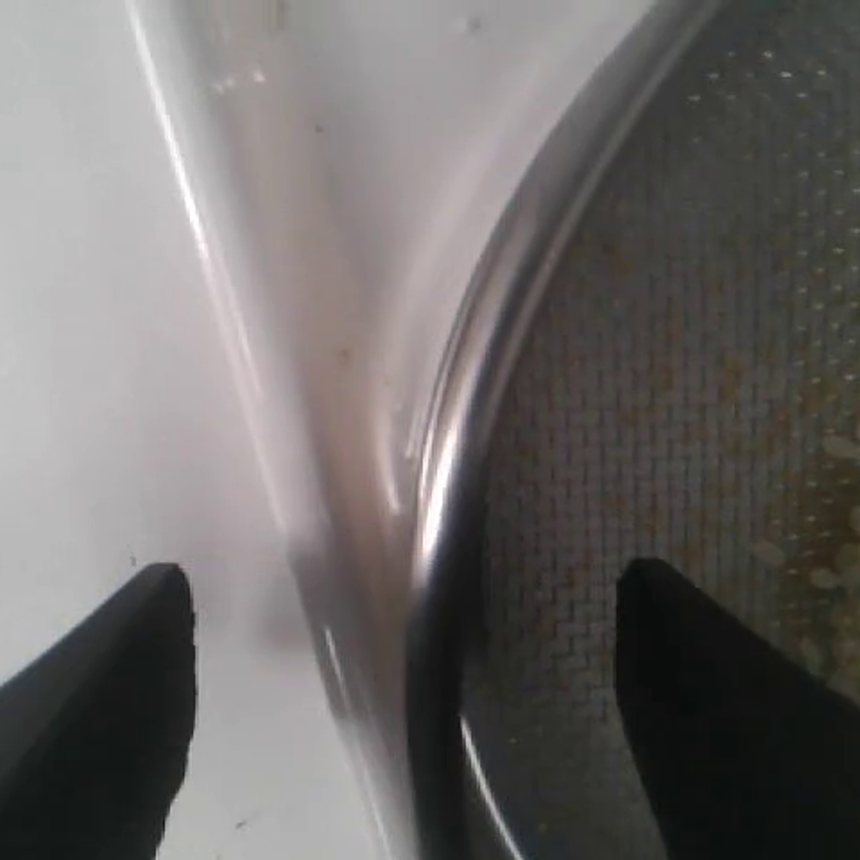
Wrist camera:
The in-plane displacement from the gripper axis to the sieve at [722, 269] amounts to 47 millimeters to the right and 43 millimeters up.
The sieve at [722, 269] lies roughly 69 millimeters from the fingertips.
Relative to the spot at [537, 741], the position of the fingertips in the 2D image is higher.
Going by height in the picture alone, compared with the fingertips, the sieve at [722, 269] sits higher.
